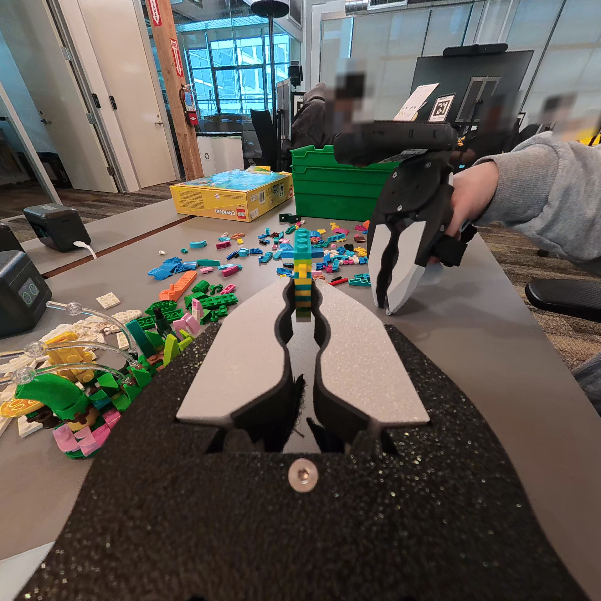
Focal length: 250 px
is point (x=67, y=362) behind point (x=241, y=43) depth-wise
No.
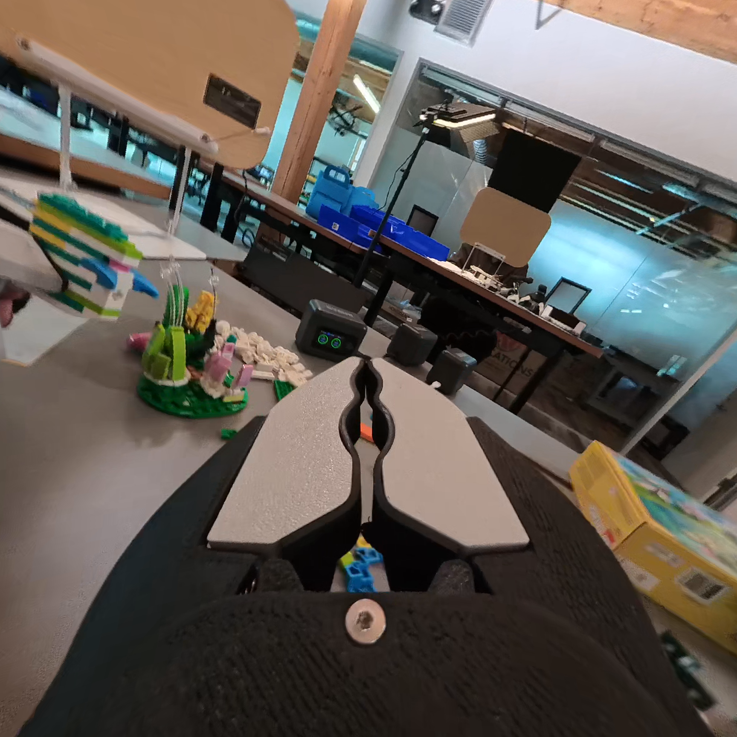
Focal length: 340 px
is point (x=274, y=158) behind point (x=279, y=100) depth-wise
Yes.
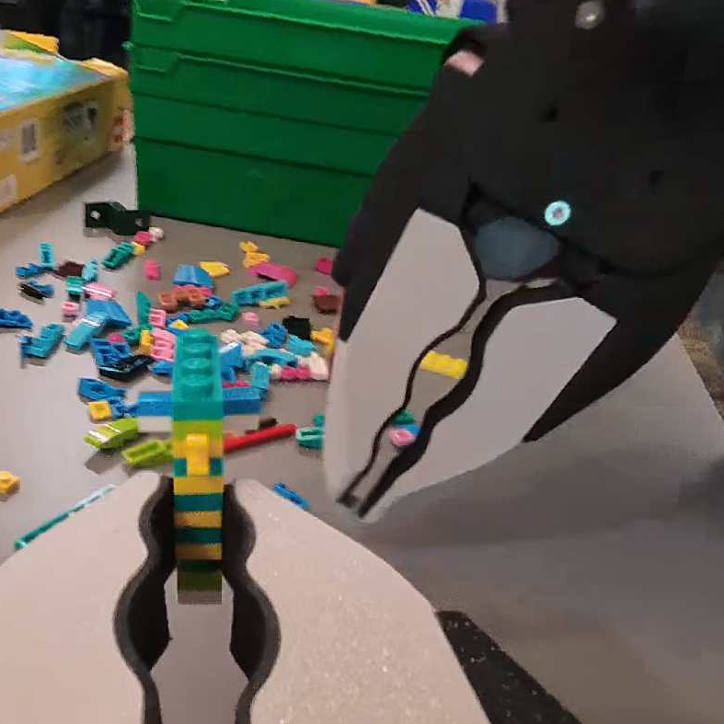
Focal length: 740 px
is point (x=112, y=668) behind point (x=719, y=466) depth-wise
No.
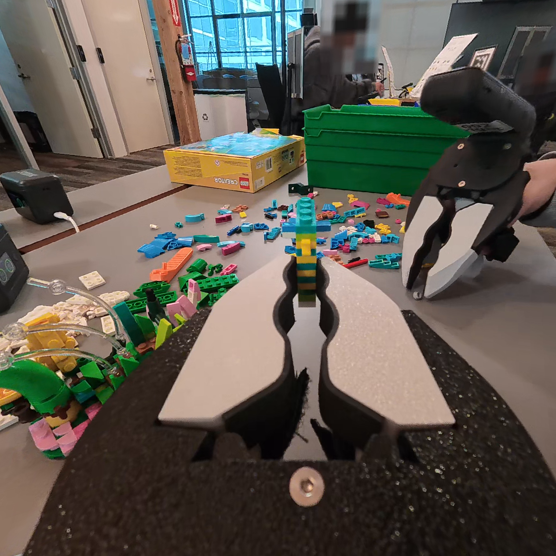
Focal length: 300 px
is point (x=43, y=126) behind point (x=193, y=253) depth-wise
Yes.
